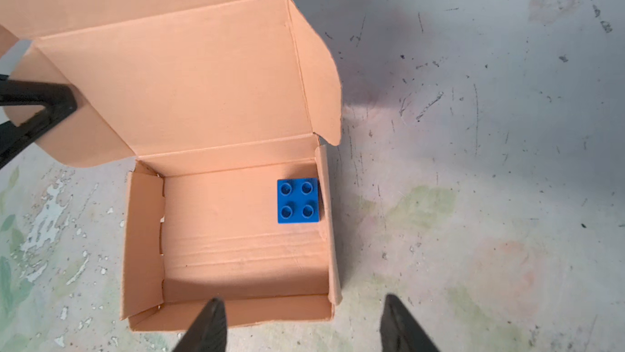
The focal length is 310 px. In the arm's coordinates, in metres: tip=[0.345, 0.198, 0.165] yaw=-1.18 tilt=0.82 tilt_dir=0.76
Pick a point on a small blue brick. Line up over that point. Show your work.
Small blue brick: pixel (295, 191)
Spot straight below the gripper: (369, 266)
Error right in the picture: about -0.049 m
Error up in the picture: about 0.052 m
Picture right, in the arm's axes = (cos(yaw), sin(yaw)) = (cos(-1.18), sin(-1.18)) = (0.381, -0.925)
Picture up, in the arm's axes = (-sin(yaw), cos(yaw)) = (0.925, 0.381)
Move = error right * picture right + error up * picture up = -0.049 * (0.381, -0.925) + 0.052 * (0.925, 0.381) = (0.029, 0.065) m
Goal = tip + move = (0.345, 0.198) + (0.029, 0.065) = (0.374, 0.263) m
Distance to move = sqrt(0.029^2 + 0.065^2) = 0.071 m
Lined up before moving (within 0.02 m)? 0.071 >= 0.02, so no
